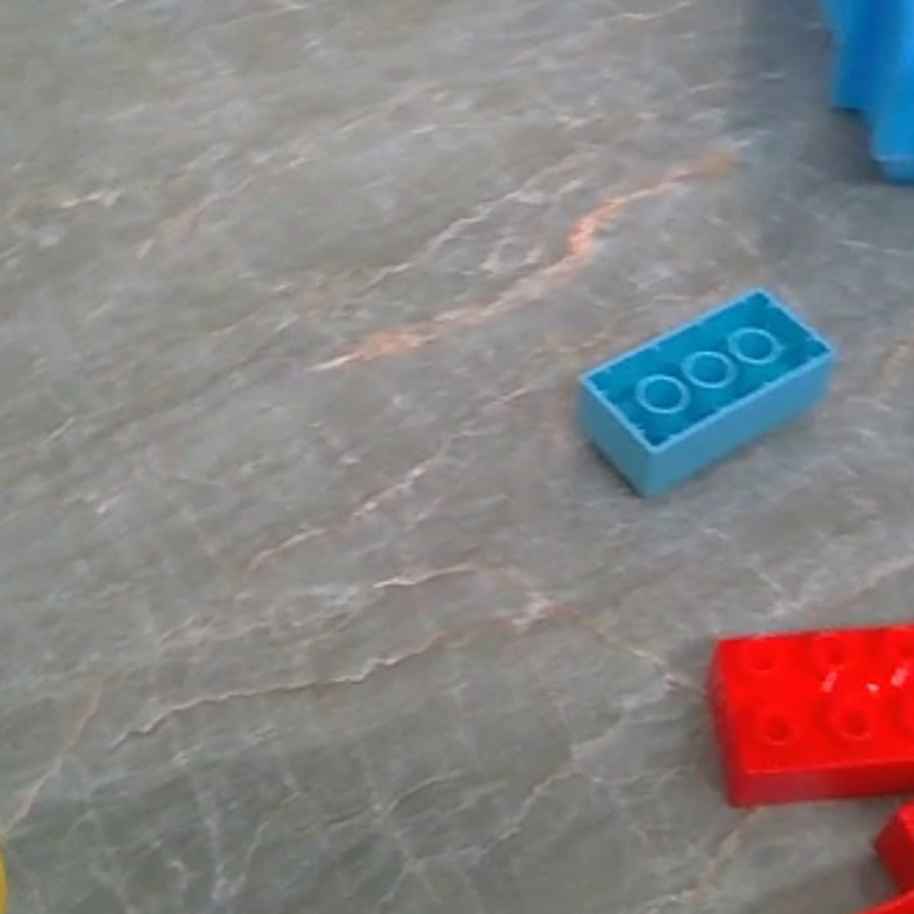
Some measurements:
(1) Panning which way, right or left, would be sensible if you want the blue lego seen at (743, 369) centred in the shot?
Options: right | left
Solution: right
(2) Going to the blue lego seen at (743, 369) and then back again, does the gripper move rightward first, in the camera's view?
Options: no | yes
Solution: yes
